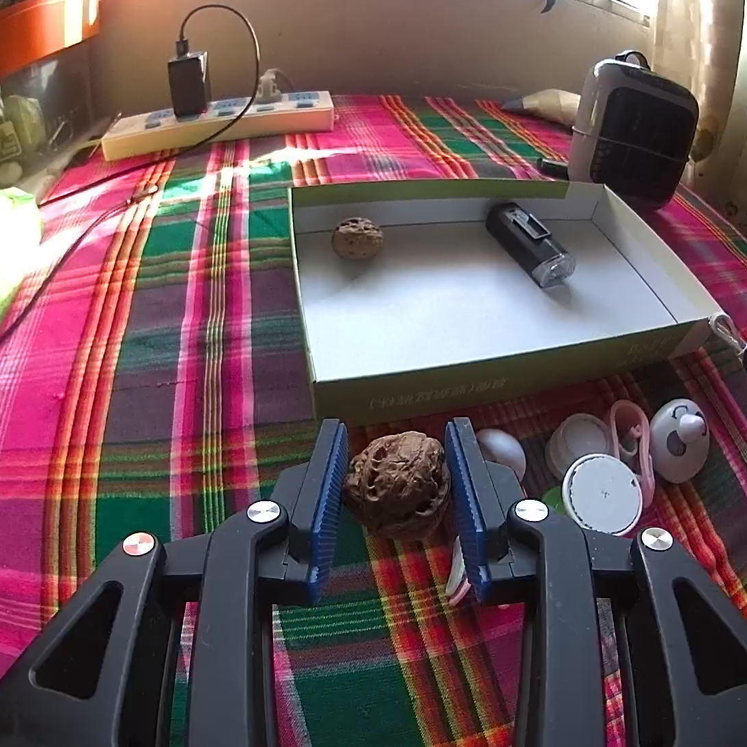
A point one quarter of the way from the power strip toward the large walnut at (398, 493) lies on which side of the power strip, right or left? Right.
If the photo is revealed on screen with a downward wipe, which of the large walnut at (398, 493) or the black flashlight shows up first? The black flashlight.
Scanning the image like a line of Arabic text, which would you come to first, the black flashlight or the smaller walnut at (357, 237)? The black flashlight.
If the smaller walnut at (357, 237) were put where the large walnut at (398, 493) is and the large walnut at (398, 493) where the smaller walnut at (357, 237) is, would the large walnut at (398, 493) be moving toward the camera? No.
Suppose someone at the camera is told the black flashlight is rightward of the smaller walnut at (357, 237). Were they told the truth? Yes.
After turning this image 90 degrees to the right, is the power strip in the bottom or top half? Top.
